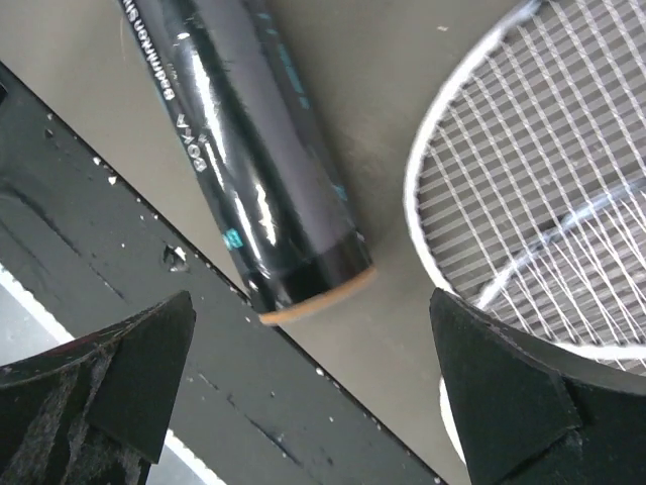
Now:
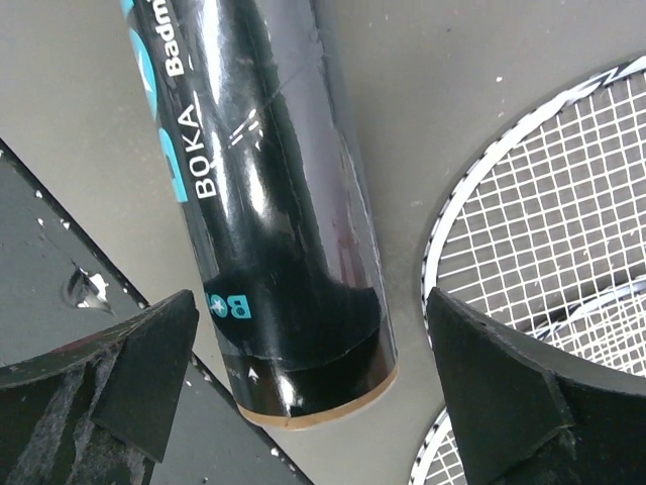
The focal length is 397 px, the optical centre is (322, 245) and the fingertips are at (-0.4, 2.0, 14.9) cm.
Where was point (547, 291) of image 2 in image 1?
[531, 206]
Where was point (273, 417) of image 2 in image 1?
[270, 314]
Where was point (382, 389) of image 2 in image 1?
[353, 283]
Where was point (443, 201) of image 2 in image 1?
[410, 142]
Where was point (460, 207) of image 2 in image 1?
[428, 145]
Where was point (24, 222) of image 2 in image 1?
[133, 220]
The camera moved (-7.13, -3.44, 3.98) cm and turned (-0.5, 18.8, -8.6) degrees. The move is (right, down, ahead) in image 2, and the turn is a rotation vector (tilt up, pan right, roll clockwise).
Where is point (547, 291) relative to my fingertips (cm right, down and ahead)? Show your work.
Same point in image 1: (531, 206)
Lens distortion: small
With the camera's turn undone = (531, 206) rotated by (0.5, -18.8, 8.6) degrees = (388, 226)
Parallax in x = 388 − 547 = -159 px
Pixels from centre = 388 − 322 = 66 px
Depth = (focal length × move right − pixels from centre × move ahead) / parallax = (397 × (-7.13) − 66 × 3.98) / (-159) = (-2830.61 − 262.68) / (-159) = -3093.29 / (-159) = 19.5 cm
Right of the camera = (x − centre x) × depth / focal length = (547 − 322) × 19.5 / 397 = 11.1 cm
Down from the camera = (y − centre y) × depth / focal length = (291 − 245) × 19.5 / 397 = 2.3 cm
Offset = (right, down, depth) − fingertips = (11.1, 2.3, 19.5) − (-0.4, 2.0, 14.9) = (11.5, 0.3, 4.6) cm
Is that point where the fingertips would close? no
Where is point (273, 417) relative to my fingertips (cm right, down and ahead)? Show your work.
Same point in image 1: (270, 314)
Lens distortion: small
With the camera's turn undone = (270, 314) rotated by (0.5, -18.8, 8.6) degrees = (116, 298)
Parallax in x = 116 − 273 = -157 px
Pixels from centre = 116 − 322 = -206 px
Depth = (focal length × move right − pixels from centre × move ahead) / parallax = (397 × (-7.13) − (-206) × 3.98) / (-157) = (-2830.61 − (-819.88)) / (-157) = -2010.73 / (-157) = 12.8 cm
Right of the camera = (x − centre x) × depth / focal length = (273 − 322) × 12.8 / 397 = -1.6 cm
Down from the camera = (y − centre y) × depth / focal length = (417 − 245) × 12.8 / 397 = 5.5 cm
Offset = (right, down, depth) − fingertips = (-1.6, 5.5, 12.8) − (-0.4, 2.0, 14.9) = (-1.2, 3.5, -2.1) cm
Is that point where the fingertips would close? maybe
